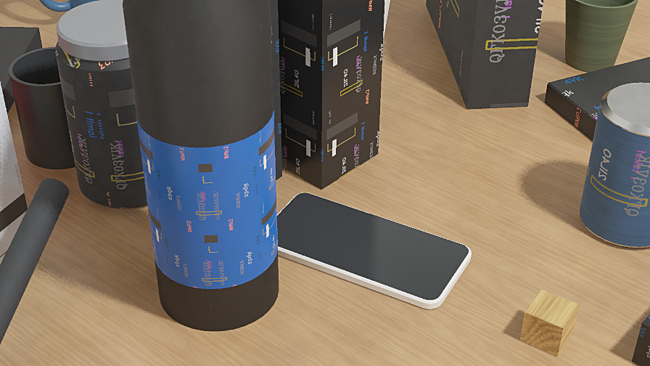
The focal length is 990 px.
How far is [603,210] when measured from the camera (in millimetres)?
759

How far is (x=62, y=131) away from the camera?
0.831 metres

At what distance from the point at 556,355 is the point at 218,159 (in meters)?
0.268

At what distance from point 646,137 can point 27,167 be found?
0.509 meters

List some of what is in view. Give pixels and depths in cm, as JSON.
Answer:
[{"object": "jar", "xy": [101, 104], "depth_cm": 74.2}, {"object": "block", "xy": [549, 322], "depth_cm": 66.3}, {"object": "phone", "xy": [370, 250], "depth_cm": 75.3}]

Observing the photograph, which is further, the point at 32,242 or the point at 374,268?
the point at 374,268

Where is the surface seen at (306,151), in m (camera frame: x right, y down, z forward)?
(-0.015, -0.026, 0.820)

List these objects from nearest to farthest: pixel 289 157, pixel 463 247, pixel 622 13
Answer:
pixel 463 247 < pixel 289 157 < pixel 622 13

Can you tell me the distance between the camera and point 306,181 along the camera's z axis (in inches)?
33.02

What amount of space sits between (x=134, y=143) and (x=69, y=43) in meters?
0.092

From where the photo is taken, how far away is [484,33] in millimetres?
888

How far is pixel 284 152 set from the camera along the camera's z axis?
0.842 metres

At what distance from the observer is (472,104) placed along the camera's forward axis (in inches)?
36.64

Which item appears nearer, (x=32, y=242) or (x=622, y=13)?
(x=32, y=242)

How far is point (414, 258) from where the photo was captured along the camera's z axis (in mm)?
746

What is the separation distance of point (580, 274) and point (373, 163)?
0.209 m

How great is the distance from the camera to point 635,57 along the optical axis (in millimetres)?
1018

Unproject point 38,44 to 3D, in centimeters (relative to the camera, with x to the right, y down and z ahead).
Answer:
(-29.3, -14.2, 101.3)
